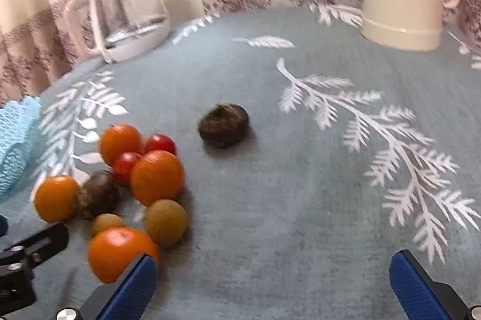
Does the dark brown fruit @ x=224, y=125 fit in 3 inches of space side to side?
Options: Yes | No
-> Yes
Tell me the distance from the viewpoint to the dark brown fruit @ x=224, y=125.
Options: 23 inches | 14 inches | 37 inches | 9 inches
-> 9 inches
